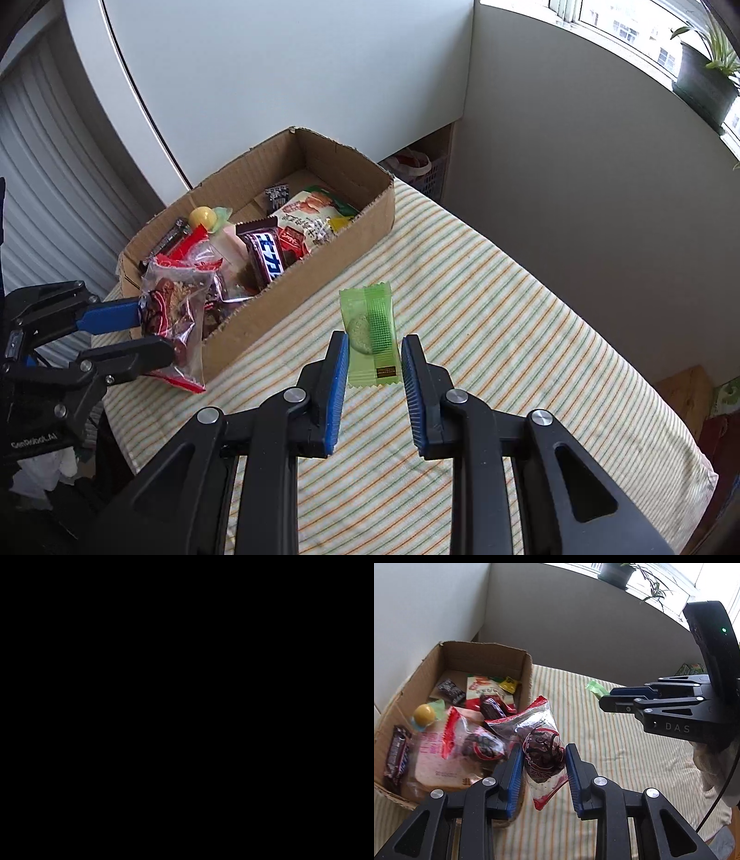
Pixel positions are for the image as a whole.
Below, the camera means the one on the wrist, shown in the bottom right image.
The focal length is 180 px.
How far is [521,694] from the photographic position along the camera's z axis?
0.271m

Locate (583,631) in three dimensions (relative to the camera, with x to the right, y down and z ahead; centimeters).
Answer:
(12.1, -34.9, 71.1)

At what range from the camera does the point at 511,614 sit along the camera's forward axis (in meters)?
0.633

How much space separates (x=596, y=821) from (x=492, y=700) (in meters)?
0.207

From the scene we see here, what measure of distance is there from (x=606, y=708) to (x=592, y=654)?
27.17 inches

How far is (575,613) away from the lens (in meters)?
0.643

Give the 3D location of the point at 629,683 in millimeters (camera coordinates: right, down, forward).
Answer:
(427, -160, 953)

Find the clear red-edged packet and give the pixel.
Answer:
[541,742]

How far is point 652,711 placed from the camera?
12.4cm

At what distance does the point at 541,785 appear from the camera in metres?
0.116

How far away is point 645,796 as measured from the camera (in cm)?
6.7

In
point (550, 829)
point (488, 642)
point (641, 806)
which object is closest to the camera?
point (641, 806)

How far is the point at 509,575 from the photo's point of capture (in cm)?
49.8

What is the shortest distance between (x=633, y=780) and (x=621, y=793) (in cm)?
22.1

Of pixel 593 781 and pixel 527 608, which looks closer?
pixel 593 781

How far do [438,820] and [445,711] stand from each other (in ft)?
0.567

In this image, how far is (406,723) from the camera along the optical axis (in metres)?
0.169

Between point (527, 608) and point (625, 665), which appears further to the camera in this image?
point (625, 665)
